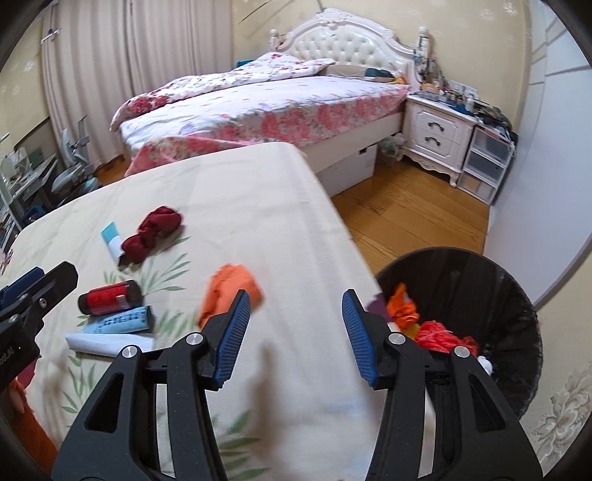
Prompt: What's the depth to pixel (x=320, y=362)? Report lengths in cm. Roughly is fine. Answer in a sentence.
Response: In this image, the depth of pixel (x=320, y=362) is roughly 12 cm.

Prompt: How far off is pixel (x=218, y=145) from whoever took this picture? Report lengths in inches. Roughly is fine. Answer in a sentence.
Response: Pixel (x=218, y=145) is at a depth of 21 in.

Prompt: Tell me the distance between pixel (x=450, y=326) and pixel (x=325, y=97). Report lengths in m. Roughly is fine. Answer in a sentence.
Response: distance from pixel (x=450, y=326) to pixel (x=325, y=97) is roughly 0.92 m

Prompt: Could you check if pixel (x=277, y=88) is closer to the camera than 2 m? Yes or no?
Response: Yes

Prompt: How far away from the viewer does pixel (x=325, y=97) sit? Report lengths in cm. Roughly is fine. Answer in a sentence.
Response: Looking through the camera, pixel (x=325, y=97) is about 83 cm away.

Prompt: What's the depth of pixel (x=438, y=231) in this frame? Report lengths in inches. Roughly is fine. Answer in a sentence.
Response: Pixel (x=438, y=231) appears at a camera distance of 42 in.

